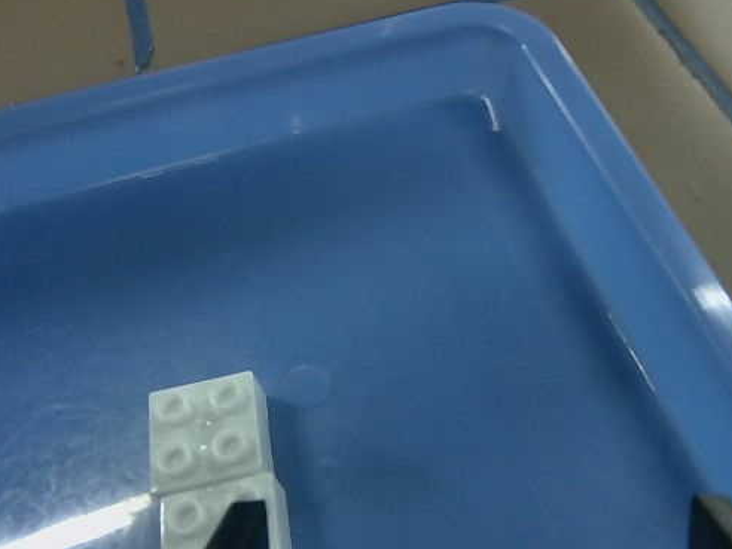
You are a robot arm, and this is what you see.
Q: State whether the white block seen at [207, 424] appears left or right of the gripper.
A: Left.
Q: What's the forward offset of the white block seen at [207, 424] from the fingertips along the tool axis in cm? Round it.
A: ~5 cm.
